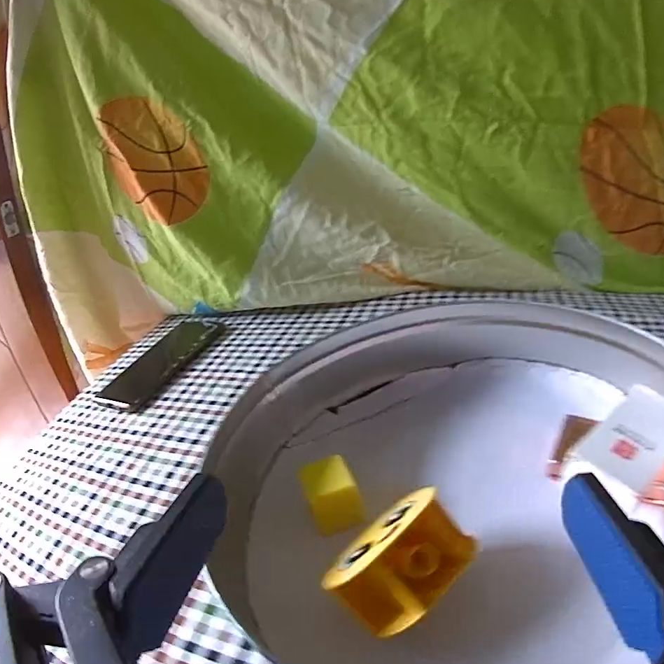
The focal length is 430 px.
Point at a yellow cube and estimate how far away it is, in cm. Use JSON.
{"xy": [332, 502], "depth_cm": 20.3}
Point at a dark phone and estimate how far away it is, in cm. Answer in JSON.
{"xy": [158, 362], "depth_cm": 40.0}
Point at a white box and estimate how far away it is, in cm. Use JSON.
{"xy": [639, 440], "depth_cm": 18.1}
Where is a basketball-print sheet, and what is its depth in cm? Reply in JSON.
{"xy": [474, 89], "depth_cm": 32.5}
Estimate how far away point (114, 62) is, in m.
0.314
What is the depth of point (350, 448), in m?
0.268
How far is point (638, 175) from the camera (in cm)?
34.3
